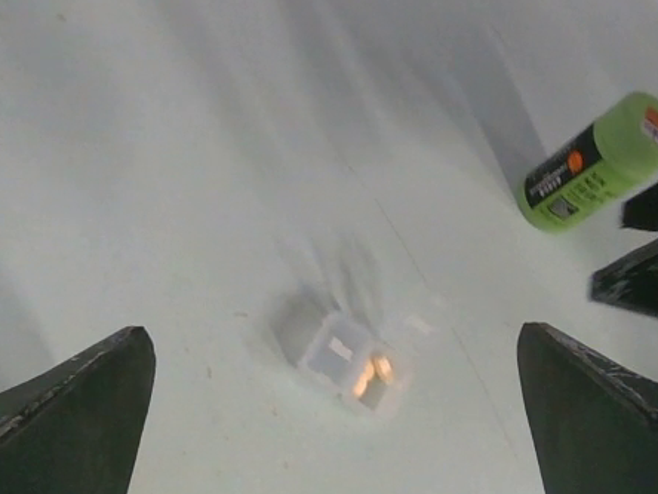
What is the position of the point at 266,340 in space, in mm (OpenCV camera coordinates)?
(-35, 52, 353)

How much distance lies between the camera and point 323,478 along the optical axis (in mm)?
333

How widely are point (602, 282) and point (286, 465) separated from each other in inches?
7.14

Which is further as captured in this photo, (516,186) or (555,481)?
(516,186)

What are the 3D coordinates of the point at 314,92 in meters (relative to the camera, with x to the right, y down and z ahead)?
(-0.009, -0.105, 0.437)

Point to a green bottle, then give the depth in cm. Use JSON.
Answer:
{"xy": [602, 160], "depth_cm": 39.2}

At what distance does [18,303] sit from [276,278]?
5.30 inches

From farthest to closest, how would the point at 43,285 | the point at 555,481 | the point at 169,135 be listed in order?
the point at 169,135, the point at 43,285, the point at 555,481

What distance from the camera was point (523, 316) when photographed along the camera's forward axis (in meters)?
0.424

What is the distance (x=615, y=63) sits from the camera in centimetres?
57.9

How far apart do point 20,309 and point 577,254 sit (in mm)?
368

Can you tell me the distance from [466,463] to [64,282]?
0.797ft

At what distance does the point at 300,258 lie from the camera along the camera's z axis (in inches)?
15.01

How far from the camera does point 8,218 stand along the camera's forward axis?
0.329 m

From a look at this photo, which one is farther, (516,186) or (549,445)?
(516,186)

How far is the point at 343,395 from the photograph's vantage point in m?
0.347

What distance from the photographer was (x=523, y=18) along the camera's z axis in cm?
55.6

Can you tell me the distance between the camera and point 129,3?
0.410 metres
